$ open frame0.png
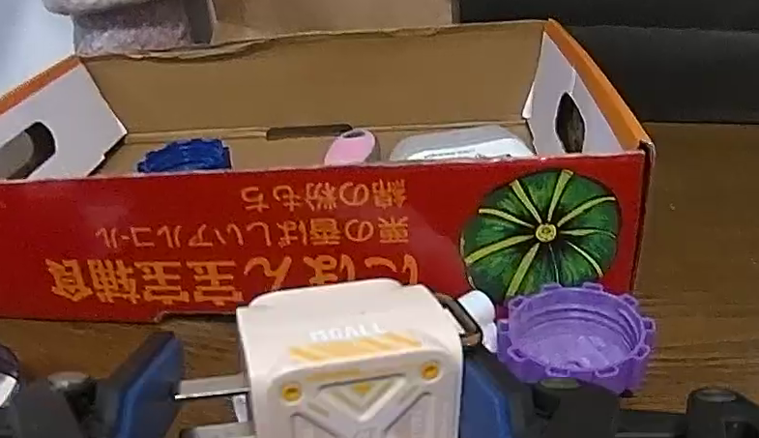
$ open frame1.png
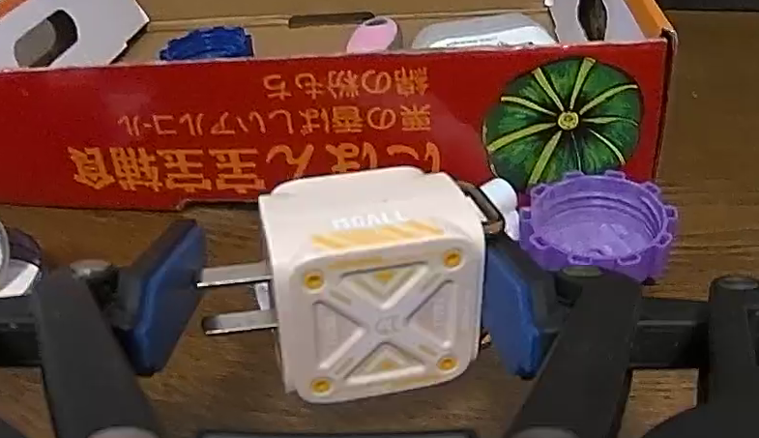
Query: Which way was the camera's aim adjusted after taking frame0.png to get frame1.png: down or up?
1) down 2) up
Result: 1
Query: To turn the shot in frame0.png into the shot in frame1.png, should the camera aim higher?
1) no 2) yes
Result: 1
